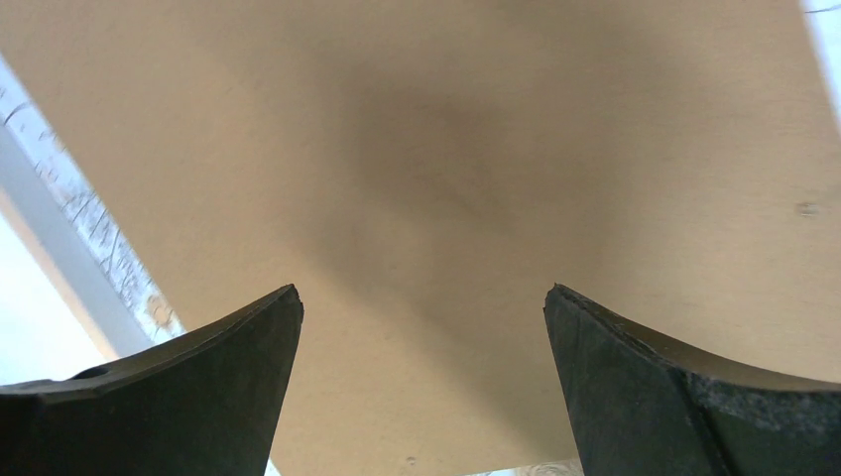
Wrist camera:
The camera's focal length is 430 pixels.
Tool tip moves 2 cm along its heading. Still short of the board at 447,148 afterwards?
Yep

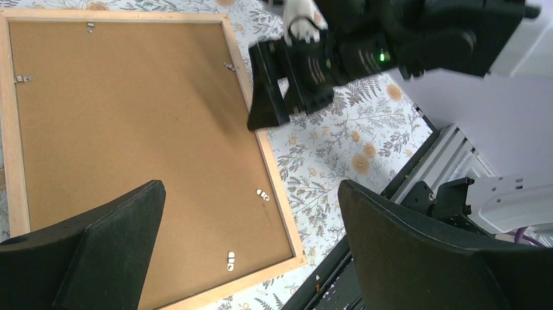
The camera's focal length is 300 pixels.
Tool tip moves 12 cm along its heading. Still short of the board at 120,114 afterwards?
Yep

